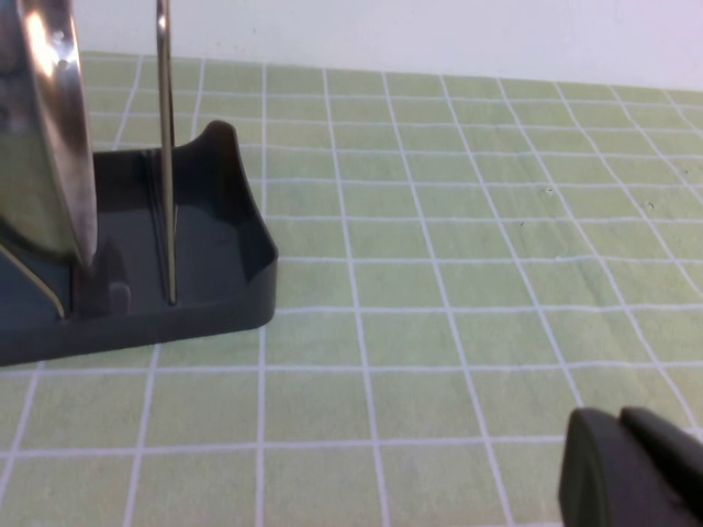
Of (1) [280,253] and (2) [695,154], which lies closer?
(1) [280,253]

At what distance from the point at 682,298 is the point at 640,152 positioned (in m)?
0.201

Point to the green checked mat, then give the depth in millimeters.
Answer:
[461,221], 497 millimeters

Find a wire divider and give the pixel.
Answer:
(166, 153)

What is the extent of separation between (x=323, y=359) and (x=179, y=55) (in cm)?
39.4

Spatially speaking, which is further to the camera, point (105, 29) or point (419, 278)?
point (105, 29)

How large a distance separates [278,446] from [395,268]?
0.159 metres

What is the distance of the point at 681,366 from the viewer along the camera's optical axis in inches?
16.03

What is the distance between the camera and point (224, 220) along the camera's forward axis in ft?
1.524

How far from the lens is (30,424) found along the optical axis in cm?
33.5

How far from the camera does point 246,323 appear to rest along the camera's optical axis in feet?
1.280

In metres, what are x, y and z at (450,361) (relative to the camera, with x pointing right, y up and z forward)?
(0.060, -0.049, 0.392)

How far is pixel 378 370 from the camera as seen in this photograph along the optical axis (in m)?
0.381

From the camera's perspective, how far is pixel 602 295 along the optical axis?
45.0 cm

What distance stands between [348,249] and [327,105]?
0.201 metres

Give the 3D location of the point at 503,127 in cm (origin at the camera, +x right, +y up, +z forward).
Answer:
(14.0, 13.7, 60.9)

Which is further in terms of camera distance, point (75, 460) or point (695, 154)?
point (695, 154)

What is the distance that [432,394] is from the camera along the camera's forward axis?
0.372m

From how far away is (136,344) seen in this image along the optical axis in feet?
1.237
